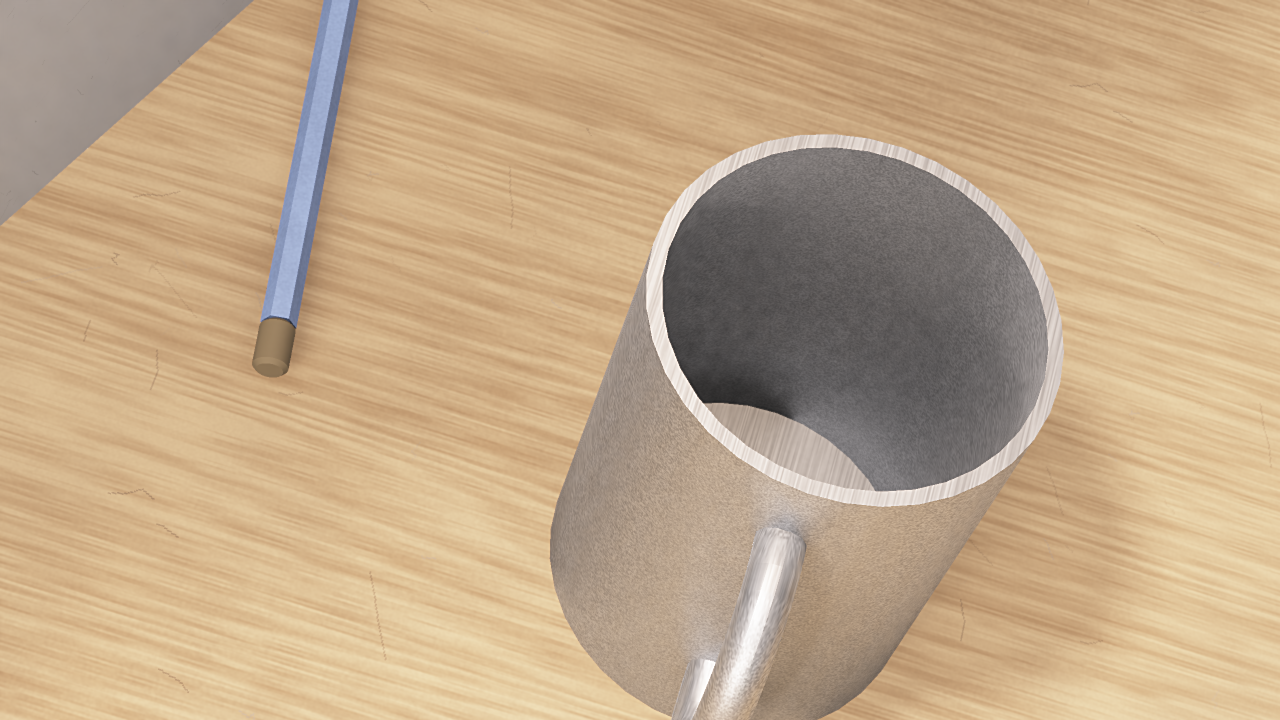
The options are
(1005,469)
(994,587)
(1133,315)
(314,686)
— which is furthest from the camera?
(1133,315)

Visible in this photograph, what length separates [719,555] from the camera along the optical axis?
0.542 m

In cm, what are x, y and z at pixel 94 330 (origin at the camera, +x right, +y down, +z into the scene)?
(-11.7, -0.6, 62.1)

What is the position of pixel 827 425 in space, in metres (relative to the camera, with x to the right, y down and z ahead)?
(0.041, 0.014, 0.634)

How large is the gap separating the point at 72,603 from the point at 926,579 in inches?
6.85

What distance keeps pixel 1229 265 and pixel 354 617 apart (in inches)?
9.12

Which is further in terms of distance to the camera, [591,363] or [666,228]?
[591,363]

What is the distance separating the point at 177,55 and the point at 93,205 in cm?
4.2

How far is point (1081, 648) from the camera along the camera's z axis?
629mm

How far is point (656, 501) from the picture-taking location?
54.5 centimetres

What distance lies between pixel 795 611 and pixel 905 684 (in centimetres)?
7.3

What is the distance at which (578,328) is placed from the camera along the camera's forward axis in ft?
2.116

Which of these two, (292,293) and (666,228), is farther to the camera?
(292,293)

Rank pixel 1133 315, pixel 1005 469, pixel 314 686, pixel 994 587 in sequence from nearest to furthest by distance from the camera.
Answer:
pixel 1005 469 → pixel 314 686 → pixel 994 587 → pixel 1133 315

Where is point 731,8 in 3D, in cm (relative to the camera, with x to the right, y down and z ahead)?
(2.2, -8.5, 69.8)

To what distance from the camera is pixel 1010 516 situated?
643 millimetres

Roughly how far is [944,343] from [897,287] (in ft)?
0.049

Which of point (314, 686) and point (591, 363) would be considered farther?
point (591, 363)

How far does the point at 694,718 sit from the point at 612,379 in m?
0.070

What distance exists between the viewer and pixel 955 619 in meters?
0.627

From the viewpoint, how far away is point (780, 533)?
1.721 feet

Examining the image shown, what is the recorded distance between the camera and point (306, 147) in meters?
0.646

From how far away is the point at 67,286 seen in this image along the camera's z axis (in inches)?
24.61
